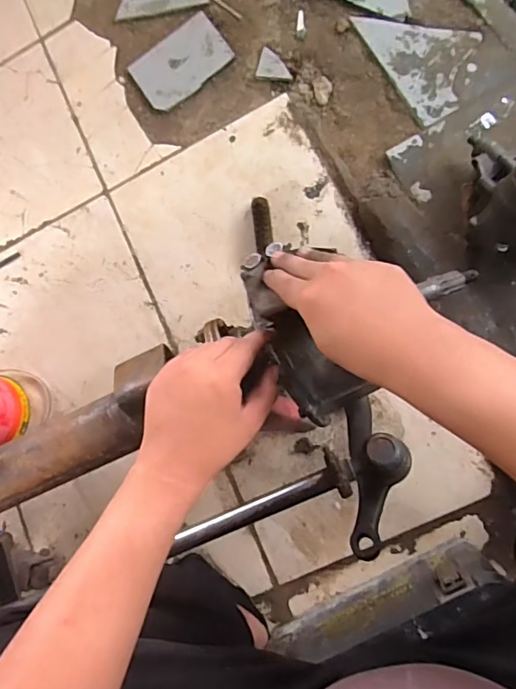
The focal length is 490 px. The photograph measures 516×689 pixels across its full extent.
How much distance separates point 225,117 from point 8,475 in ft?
2.339

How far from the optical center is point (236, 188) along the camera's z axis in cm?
90.3

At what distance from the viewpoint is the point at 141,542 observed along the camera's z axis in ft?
1.224

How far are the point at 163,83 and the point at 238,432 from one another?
793mm

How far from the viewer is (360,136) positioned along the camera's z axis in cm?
87.1

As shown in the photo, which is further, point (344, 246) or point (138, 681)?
point (344, 246)

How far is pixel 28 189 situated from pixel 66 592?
85.7 cm

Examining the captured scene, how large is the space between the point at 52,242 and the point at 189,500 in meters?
0.749

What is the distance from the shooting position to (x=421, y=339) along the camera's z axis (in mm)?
335

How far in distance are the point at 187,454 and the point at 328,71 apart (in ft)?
2.544

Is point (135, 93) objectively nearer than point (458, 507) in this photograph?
No

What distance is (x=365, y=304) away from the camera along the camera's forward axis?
352mm

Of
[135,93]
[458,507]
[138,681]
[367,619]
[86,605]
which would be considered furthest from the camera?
[135,93]

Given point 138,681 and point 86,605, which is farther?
point 138,681

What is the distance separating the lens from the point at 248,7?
0.918 m

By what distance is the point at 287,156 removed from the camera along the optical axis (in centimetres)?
88.8

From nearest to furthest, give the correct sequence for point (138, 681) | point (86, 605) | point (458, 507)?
1. point (86, 605)
2. point (138, 681)
3. point (458, 507)

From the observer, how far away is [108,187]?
0.956 m

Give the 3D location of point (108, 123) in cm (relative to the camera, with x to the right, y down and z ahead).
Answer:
(-29.2, -43.2, 96.0)

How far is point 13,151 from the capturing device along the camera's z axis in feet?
3.275

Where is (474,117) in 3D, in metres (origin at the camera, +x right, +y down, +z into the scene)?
(0.357, -0.374, 0.807)

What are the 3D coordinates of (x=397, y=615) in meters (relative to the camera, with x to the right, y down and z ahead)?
(0.170, 0.330, 0.598)

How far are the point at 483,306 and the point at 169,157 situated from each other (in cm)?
62.9
